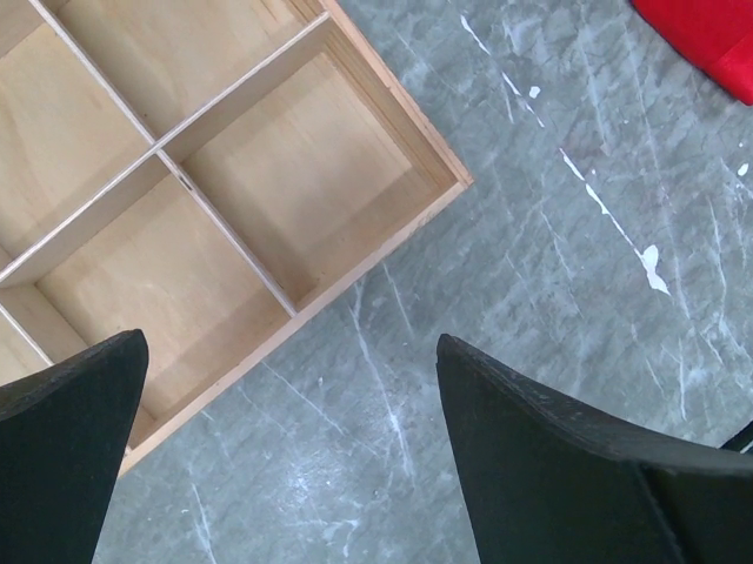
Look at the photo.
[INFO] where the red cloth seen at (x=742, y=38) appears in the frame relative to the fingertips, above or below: Above.
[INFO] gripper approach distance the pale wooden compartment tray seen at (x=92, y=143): 0.165 meters.
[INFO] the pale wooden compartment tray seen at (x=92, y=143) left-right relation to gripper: Left.
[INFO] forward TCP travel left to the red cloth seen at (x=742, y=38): 0.214 meters.
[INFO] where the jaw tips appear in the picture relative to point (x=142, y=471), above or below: Above.
